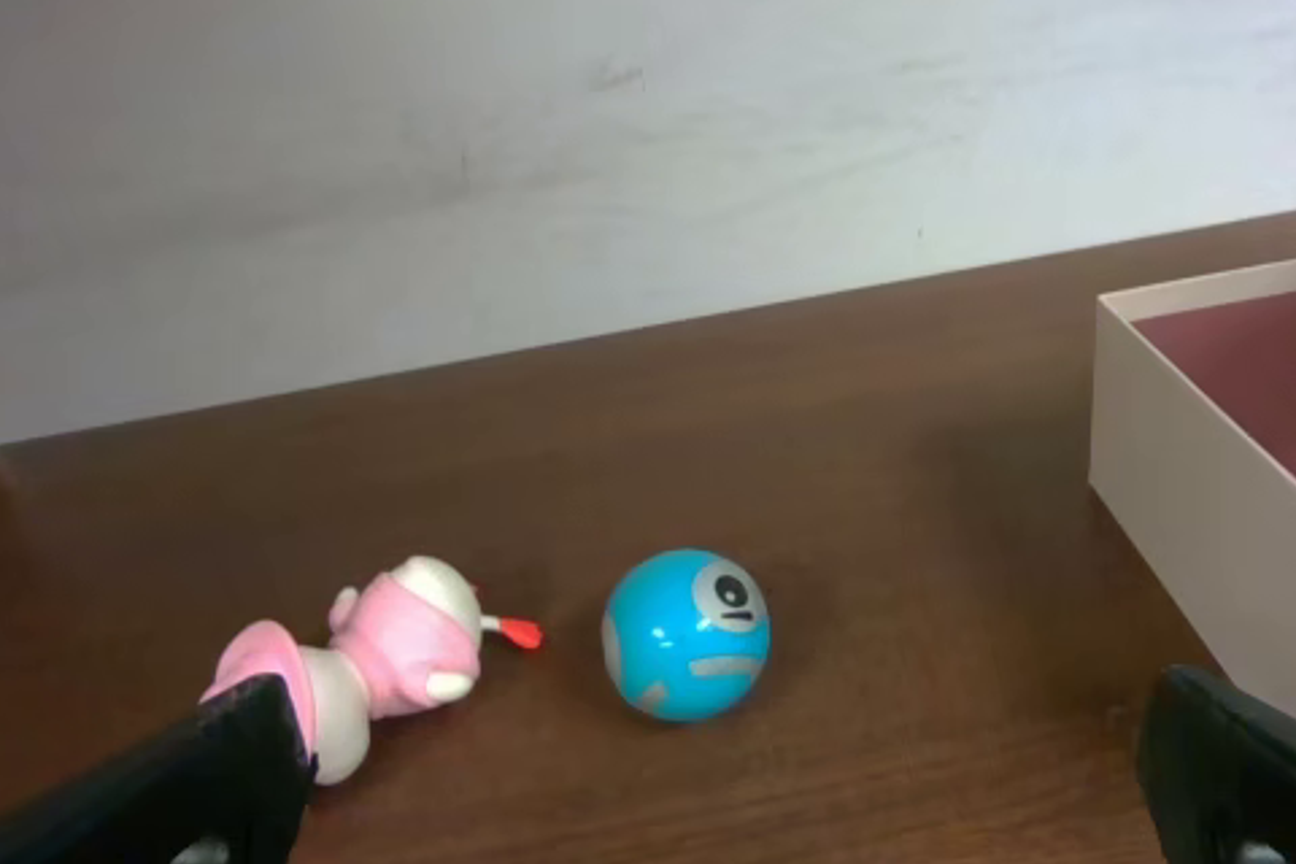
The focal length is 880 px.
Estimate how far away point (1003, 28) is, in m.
0.552
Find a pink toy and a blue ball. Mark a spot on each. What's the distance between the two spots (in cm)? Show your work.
Pink toy: at (395, 670), depth ≈ 32.0 cm
Blue ball: at (684, 619), depth ≈ 28.8 cm
Offset in the image plane ≈ 11.1 cm
Depth offset = 32.0 - 28.8 = 3.2 cm
Straight-line distance = √(offset in the image plane² + depth offset²) = √(11.1² + 3.2²) = 11.6 cm
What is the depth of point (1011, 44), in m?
0.556
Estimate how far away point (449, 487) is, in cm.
49.0
